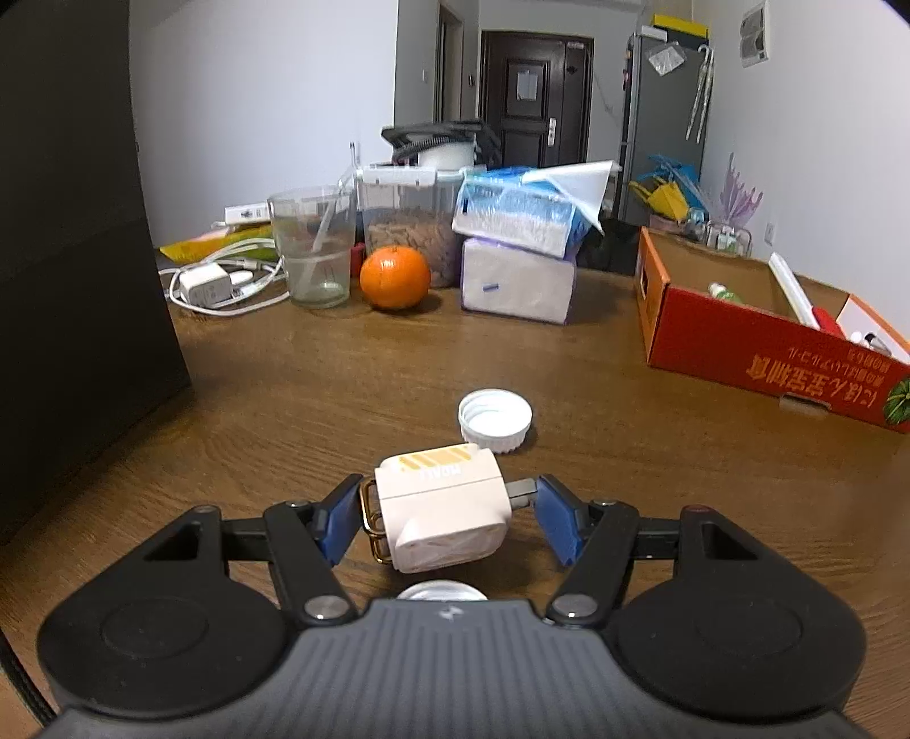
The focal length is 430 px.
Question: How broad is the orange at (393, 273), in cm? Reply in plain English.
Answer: Edge to edge, the orange at (393, 273) spans 6.3 cm.

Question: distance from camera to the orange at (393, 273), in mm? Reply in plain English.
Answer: Measured from the camera, the orange at (393, 273) is 361 mm away.

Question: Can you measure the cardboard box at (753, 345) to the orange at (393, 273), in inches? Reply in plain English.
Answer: Between the cardboard box at (753, 345) and the orange at (393, 273), the distance is 12.1 in.

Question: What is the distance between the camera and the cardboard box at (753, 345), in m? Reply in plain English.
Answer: The distance from the camera to the cardboard box at (753, 345) is 0.272 m.

